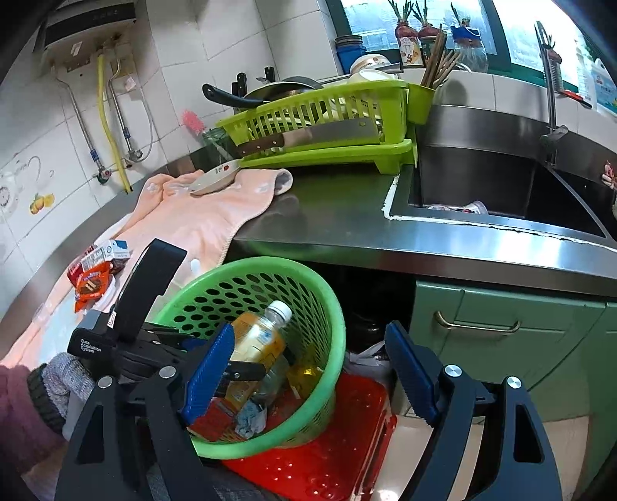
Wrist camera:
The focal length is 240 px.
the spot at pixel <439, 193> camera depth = 20.9in
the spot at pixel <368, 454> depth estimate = 11.5in
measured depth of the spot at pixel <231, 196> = 17.4in
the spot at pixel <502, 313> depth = 8.7in
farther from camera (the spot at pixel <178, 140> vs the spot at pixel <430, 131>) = the spot at pixel <178, 140>
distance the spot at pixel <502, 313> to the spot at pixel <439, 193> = 15.9in
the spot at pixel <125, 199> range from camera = 24.0in
